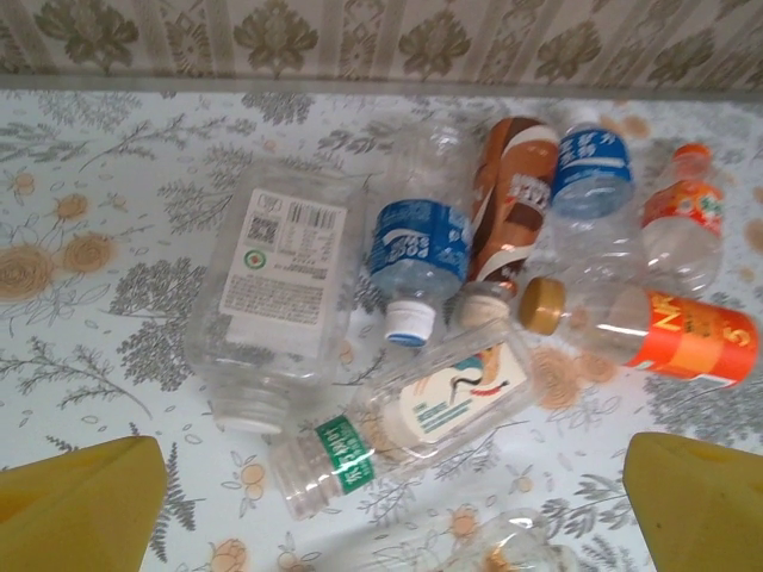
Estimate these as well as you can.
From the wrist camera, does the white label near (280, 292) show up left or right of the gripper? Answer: Left.
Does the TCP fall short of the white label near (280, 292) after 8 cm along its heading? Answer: Yes.
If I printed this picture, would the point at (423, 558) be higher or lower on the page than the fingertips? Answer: Lower.
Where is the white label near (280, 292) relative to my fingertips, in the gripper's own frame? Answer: Left 6.3 cm / down 4.9 cm / forward 17.2 cm.
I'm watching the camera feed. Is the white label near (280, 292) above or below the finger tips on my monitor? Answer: Above.
